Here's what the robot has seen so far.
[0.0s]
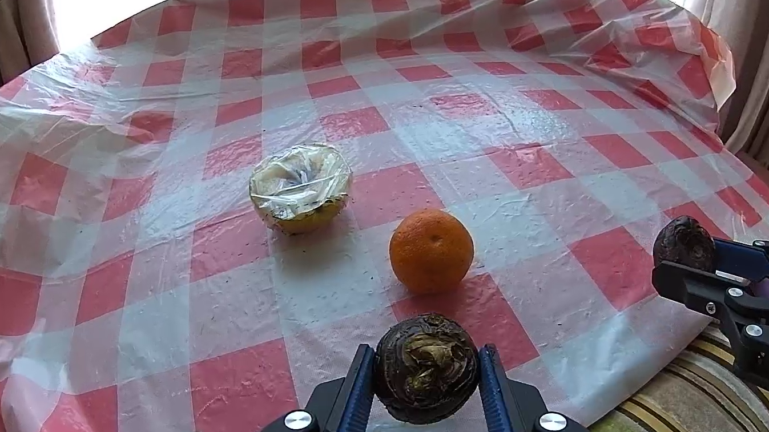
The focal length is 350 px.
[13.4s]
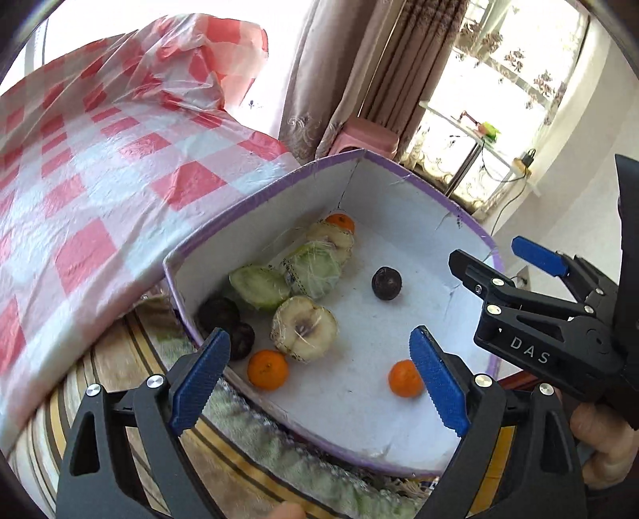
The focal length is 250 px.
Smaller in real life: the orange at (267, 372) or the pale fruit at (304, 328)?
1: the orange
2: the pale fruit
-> 1
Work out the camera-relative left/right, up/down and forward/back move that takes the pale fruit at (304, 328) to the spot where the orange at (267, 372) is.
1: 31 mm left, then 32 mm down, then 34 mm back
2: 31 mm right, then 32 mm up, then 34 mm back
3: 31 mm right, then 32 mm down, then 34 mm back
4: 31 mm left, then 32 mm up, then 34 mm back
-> 1
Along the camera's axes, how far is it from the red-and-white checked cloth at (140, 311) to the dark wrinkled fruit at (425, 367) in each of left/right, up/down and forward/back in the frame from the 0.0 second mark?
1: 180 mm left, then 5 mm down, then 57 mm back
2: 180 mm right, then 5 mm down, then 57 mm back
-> 2
